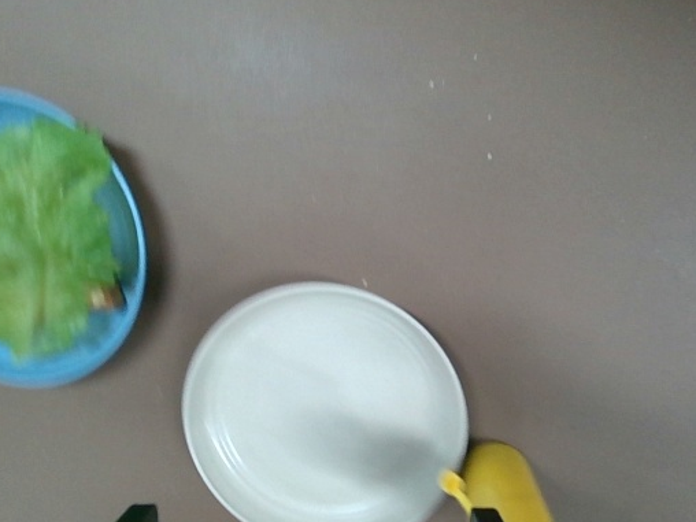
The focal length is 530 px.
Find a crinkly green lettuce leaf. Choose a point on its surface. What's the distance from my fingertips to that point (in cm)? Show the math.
Where the fingertips would meet: pixel (319, 520), depth ~ 16.4 cm
Crinkly green lettuce leaf: pixel (36, 229), depth ~ 34.0 cm
Ahead = object depth - fingertip depth = 34.0 - 16.4 = 17.6 cm
Right of the fingertips ~ -19.5 cm
Down from the fingertips ~ -12.3 cm
Total distance = sqrt(ahead**2 + right**2 + down**2) = sqrt(17.6**2 + (-19.5)**2 + (-12.3)**2) = 29.0 cm
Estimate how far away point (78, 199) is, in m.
0.340
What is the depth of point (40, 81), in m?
0.358
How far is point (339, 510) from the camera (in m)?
0.400
